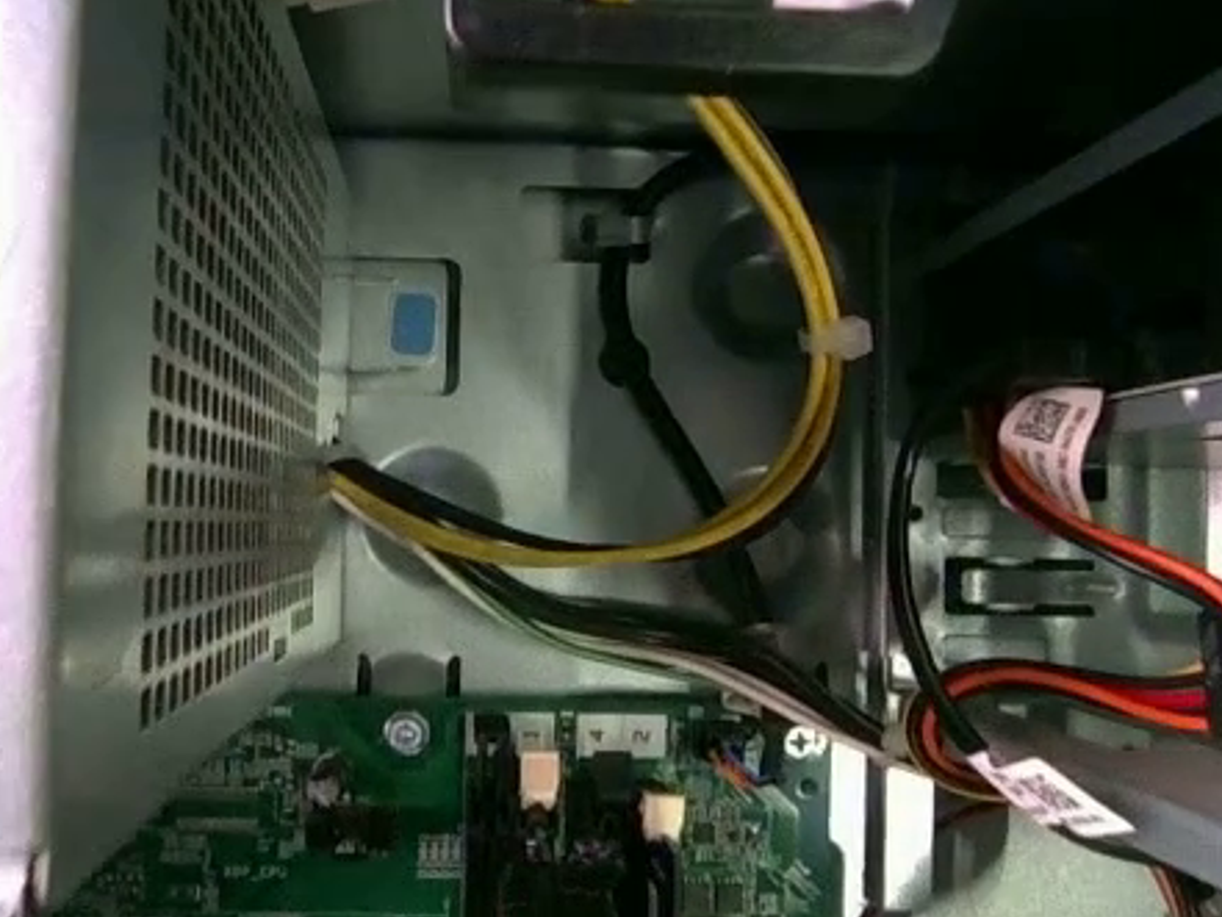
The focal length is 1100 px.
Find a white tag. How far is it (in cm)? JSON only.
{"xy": [1048, 428], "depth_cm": 14.8}
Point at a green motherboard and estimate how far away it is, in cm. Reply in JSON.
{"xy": [308, 851], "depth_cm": 20.1}
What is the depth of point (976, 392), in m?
0.163
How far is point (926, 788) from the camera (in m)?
0.209
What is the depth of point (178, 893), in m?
0.200
